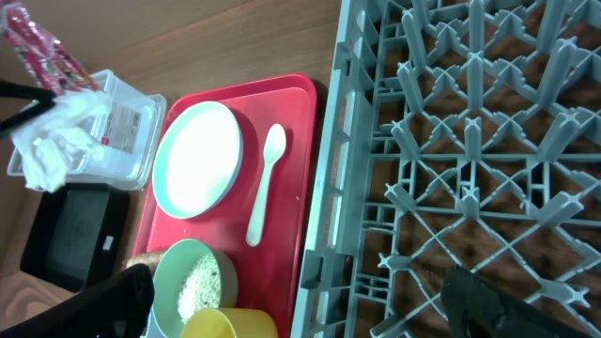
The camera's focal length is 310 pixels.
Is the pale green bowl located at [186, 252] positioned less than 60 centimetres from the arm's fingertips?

Yes

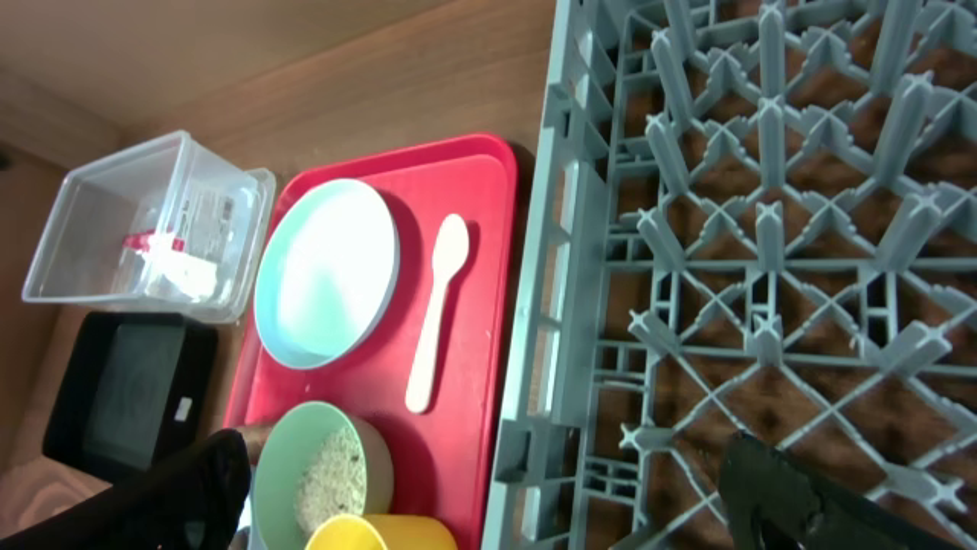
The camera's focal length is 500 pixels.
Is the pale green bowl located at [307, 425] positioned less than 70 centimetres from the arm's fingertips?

Yes

